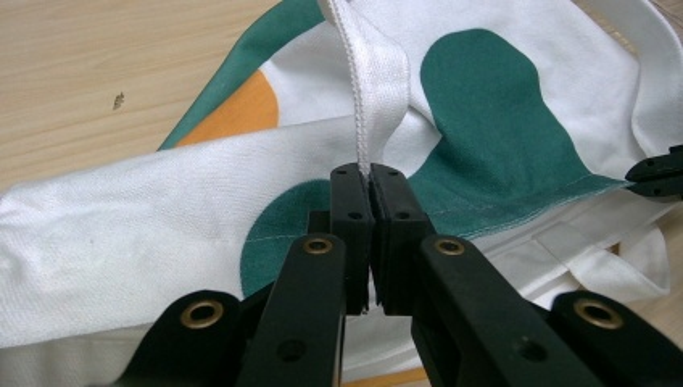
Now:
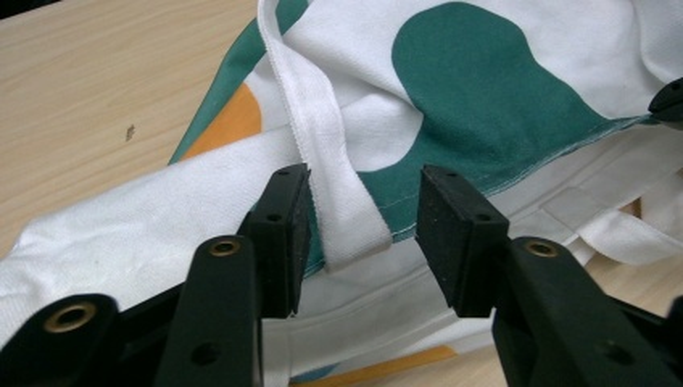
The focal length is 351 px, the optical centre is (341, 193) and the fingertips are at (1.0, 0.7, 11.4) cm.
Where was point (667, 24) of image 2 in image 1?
[662, 96]
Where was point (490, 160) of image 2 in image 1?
[491, 191]
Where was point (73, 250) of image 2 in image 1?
[64, 225]
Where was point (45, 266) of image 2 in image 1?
[30, 240]
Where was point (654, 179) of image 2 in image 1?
[635, 225]
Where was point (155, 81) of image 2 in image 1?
[151, 50]
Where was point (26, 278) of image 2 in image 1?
[7, 251]
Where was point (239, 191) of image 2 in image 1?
[258, 183]
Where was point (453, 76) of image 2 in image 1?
[472, 103]
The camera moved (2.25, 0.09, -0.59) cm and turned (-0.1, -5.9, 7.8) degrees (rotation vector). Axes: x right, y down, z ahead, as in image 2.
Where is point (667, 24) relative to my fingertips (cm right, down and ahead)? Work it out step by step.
Same point in image 1: (662, 96)
Lens distortion: small
With the camera's turn undone = (662, 96) rotated by (0.1, 5.9, -7.8) degrees = (717, 35)
Parallax in x = 717 - 667 = 50 px
Pixels from centre = 717 - 341 = 376 px
Depth = (focal length × move right - pixels from centre × move ahead) / parallax = (351 × 2.25 - 376 × (-0.59)) / 50 = (789.75 - (-221.84)) / 50 = 1011.59 / 50 = 20.2 cm
Right of the camera ≈ 18.9 cm
Down from the camera ≈ -9.8 cm
Offset = (right, down, depth) - fingertips = (18.9, -9.8, 20.2) - (1.0, 0.7, 11.4) = (17.9, -10.5, 8.8) cm
Is that point where the fingertips would close? no
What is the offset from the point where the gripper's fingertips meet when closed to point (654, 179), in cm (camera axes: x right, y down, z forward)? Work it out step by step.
Same point in image 1: (635, 225)
Lens distortion: small
With the camera's turn undone = (635, 225) rotated by (0.1, 5.9, -7.8) degrees = (704, 181)
Parallax in x = 704 - 654 = 50 px
Pixels from centre = 704 - 341 = 363 px
Depth = (focal length × move right - pixels from centre × move ahead) / parallax = (351 × 2.25 - 363 × (-0.59)) / 50 = (789.75 - (-214.17)) / 50 = 1003.92 / 50 = 20.1 cm
Right of the camera ≈ 18.2 cm
Down from the camera ≈ -0.8 cm
Offset = (right, down, depth) - fingertips = (18.2, -0.8, 20.1) - (1.0, 0.7, 11.4) = (17.2, -1.5, 8.7) cm
Is that point where the fingertips would close? no
